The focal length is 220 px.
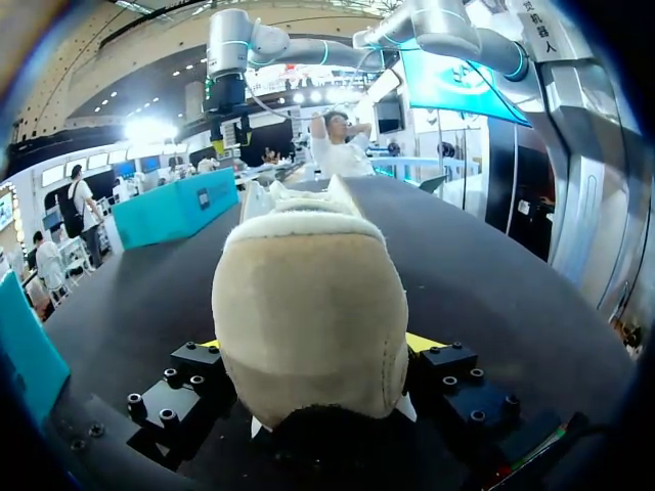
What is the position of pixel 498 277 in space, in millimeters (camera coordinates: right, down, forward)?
(207, 32, 196)

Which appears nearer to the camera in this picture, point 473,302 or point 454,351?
point 454,351

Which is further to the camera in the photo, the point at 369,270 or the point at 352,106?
the point at 352,106

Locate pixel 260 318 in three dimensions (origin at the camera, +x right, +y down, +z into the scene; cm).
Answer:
(-1.8, 1.9, 5.6)

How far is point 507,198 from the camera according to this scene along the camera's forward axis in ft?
4.479

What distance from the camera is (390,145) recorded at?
4.852m

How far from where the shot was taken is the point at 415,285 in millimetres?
211

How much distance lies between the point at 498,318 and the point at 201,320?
0.290 m

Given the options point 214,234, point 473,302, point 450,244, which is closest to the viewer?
point 473,302

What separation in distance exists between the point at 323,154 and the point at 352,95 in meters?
5.062

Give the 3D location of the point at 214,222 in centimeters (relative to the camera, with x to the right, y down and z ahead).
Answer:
(-30.2, -7.6, 53.2)

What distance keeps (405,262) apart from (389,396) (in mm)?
213

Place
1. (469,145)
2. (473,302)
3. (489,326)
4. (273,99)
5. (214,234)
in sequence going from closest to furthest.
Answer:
(489,326)
(473,302)
(214,234)
(469,145)
(273,99)

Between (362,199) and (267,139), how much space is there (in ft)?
18.437

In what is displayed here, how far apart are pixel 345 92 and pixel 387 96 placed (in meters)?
1.169

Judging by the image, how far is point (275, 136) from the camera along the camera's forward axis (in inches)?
199.39

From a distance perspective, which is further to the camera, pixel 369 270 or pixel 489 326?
pixel 489 326

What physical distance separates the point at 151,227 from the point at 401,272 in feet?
1.874

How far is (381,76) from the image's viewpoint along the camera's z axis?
4.171 metres

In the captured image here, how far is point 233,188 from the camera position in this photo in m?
0.717

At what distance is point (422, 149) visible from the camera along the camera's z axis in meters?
3.808

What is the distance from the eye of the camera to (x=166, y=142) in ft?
13.832

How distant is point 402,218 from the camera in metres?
0.403
